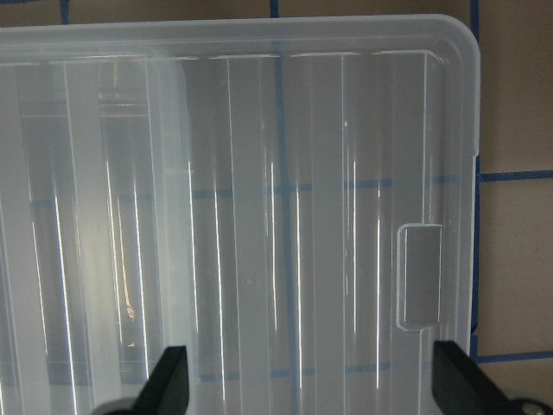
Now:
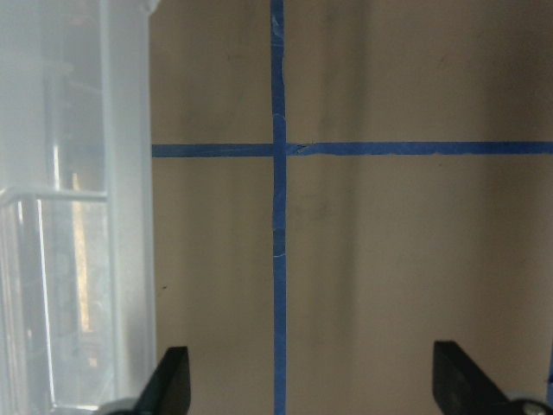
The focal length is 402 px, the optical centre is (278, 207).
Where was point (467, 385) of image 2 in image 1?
on the gripper
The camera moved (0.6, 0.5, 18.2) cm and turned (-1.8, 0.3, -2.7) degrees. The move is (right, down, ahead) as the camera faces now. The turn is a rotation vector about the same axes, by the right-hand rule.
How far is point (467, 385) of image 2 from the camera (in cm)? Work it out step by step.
Match in image 1: it moves with the camera, so can't triangulate
Depth ≈ 11.7 cm
